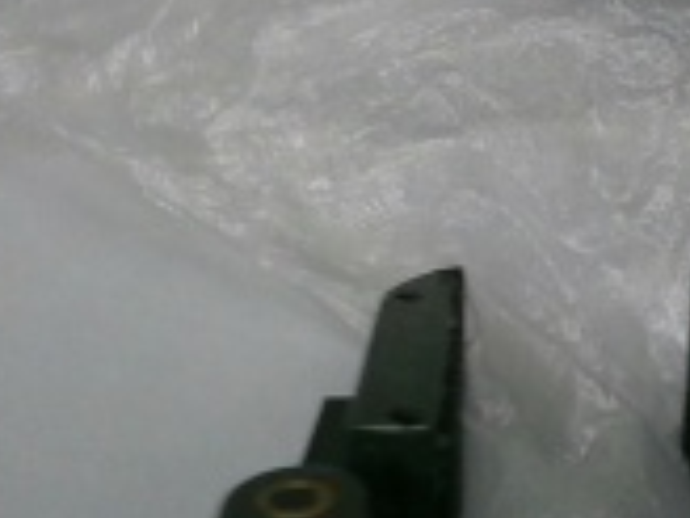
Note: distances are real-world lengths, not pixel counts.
The spot at (204, 423) is how far from the spot at (195, 456)?
=> 0.004 m
How far away does the spot at (56, 419) sit from the point where this was shot?
=> 0.119 m
Need depth of the spot at (195, 456) from the camera.
=> 0.097 m
the spot at (628, 103) further than 0.33 m from cam
Reply YES or NO.
=> NO
Give the 3D distance separating the spot at (94, 98) and the spot at (418, 107).
=> 0.048 m
The spot at (111, 507) — depth?
=> 0.113 m
